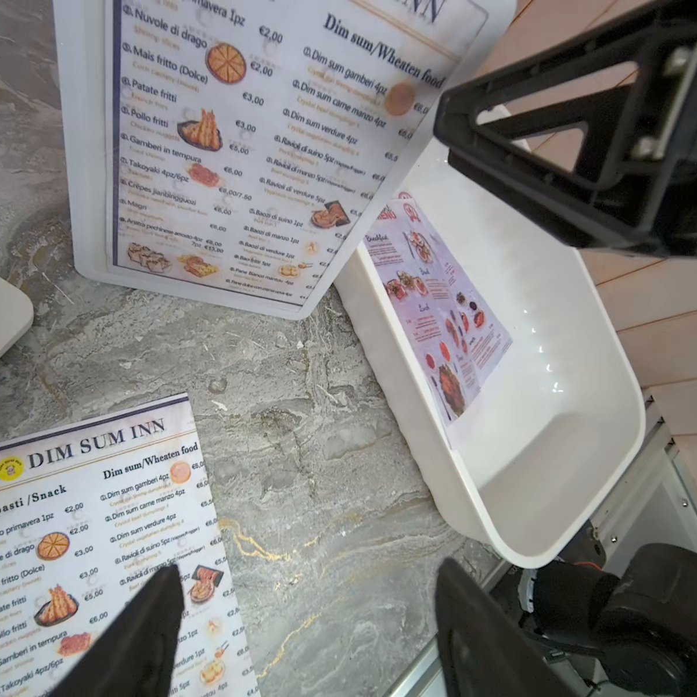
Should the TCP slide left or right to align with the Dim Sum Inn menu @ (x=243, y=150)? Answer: left
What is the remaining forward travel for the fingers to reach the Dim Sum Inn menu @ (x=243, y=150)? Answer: about 141 millimetres
